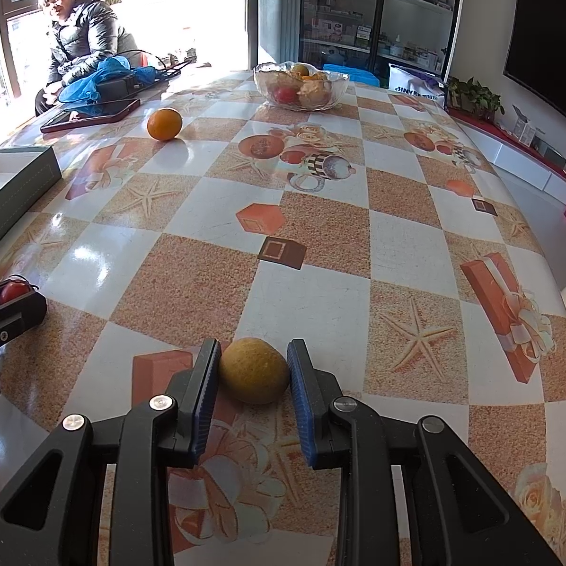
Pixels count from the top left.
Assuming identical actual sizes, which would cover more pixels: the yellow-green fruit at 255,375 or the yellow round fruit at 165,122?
the yellow-green fruit
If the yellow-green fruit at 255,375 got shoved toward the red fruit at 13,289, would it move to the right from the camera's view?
no
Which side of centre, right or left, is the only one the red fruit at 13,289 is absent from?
right
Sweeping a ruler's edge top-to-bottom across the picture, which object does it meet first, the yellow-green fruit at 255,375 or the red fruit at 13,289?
the red fruit
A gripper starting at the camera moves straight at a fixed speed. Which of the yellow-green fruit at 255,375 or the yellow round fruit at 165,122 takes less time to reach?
the yellow-green fruit
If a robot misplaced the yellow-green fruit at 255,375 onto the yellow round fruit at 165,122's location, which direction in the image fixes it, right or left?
right
